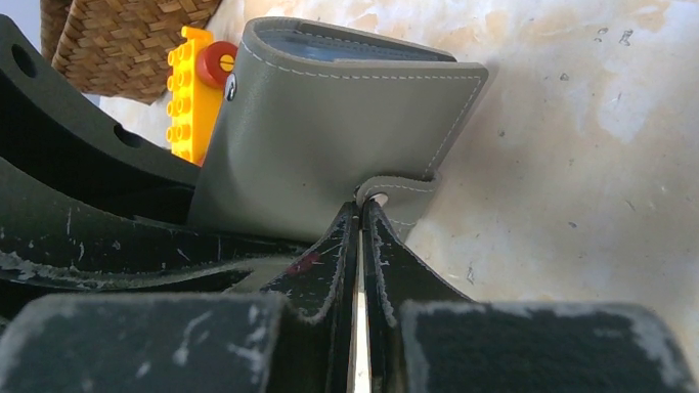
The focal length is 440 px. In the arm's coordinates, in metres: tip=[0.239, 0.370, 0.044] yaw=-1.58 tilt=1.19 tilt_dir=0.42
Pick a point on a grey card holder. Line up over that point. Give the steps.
Grey card holder: pixel (346, 111)
Going straight down, the gripper lands at: (363, 211)
Offset right in the image ≈ 0.018 m (as if seen from straight overhead; perspective puts the point's pixel left of the landing spot)
Offset up in the image ≈ 0.027 m
Image right, in the arm's axes = (cos(yaw), sin(yaw)) = (cos(-1.58), sin(-1.58)) = (-0.009, -1.000)
Image up, in the arm's axes = (-sin(yaw), cos(yaw)) = (1.000, -0.009)
Move = offset right * image right + offset up * image up = 0.018 * (-0.009, -1.000) + 0.027 * (1.000, -0.009) = (0.027, -0.018) m
New position = tip + move = (0.239, 0.370) + (0.027, -0.018) = (0.266, 0.352) m
Distance to move = sqrt(0.027^2 + (-0.018)^2) = 0.032 m
Lined up before the move (within 0.02 m)? 0.032 >= 0.02, so no
